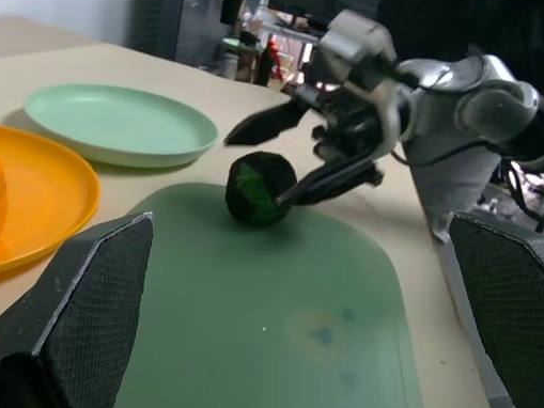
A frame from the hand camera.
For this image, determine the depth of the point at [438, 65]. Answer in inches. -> 14.8
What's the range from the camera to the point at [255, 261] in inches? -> 11.9
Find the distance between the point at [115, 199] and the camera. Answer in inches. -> 12.9
